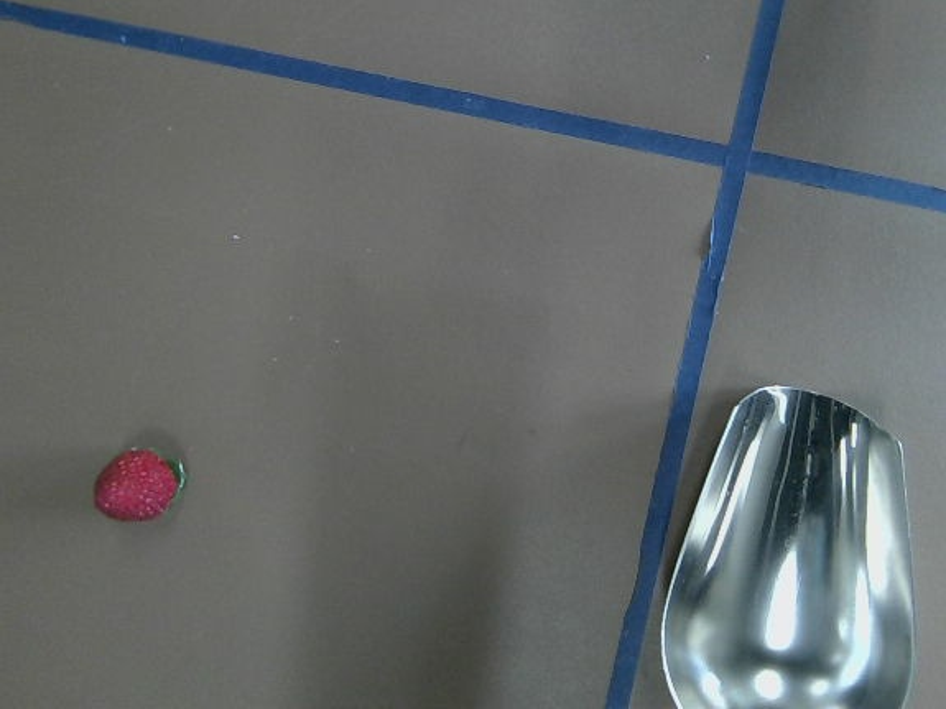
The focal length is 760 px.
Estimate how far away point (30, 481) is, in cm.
35.0
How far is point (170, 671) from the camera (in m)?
0.344
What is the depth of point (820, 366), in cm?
33.2
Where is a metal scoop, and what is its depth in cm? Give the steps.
Position in the image: (790, 563)
Edges: (680, 547), (908, 547)
Span in the image = 908 - 680 = 228 px
Actual span: about 9.5 cm
Distance = focal length * actual span / span in the image = 760 * 9.5 / 228 = 31.7 cm
